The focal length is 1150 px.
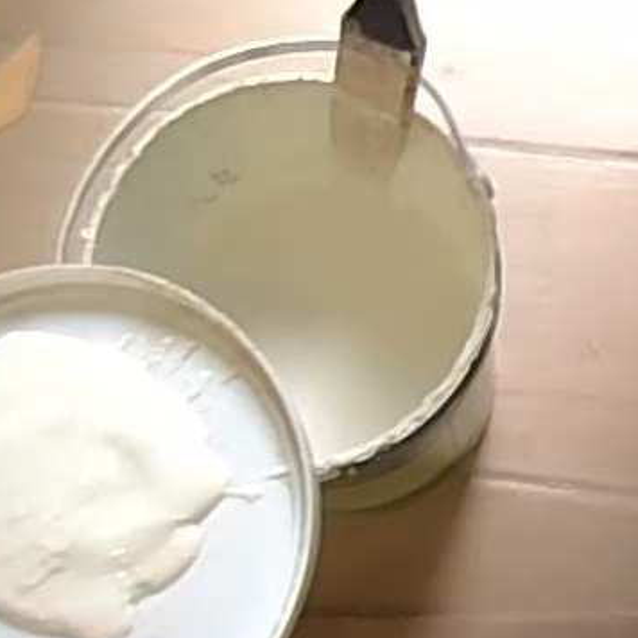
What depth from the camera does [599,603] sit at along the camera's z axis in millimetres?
614

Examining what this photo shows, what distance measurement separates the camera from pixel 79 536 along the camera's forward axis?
394 mm

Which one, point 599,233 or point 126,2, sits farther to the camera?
point 126,2

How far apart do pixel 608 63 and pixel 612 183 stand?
3.12 inches

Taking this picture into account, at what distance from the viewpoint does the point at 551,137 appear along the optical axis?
2.271 feet

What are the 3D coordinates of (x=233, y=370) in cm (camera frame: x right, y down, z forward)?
(-2.9, 1.8, 40.9)

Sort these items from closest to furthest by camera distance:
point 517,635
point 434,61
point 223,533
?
point 223,533
point 517,635
point 434,61

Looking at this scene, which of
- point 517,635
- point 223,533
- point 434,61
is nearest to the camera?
point 223,533

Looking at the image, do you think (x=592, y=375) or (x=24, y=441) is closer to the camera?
(x=24, y=441)

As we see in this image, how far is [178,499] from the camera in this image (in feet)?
1.299

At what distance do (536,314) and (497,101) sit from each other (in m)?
0.134

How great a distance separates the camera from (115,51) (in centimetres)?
74.8

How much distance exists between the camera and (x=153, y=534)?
1.290 feet

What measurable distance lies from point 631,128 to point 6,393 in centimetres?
42.9

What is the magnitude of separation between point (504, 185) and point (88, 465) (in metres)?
0.366

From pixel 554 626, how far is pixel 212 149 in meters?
0.311

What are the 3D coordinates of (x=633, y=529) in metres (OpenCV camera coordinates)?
(0.176, 0.118, 0.626)

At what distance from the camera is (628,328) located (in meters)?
0.660

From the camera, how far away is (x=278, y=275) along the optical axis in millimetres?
574

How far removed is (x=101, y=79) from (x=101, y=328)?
0.361 m

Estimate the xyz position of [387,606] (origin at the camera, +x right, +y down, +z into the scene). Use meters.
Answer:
(0.038, 0.159, 0.629)

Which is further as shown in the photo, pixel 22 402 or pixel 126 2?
pixel 126 2

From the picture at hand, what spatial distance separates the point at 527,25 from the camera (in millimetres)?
716
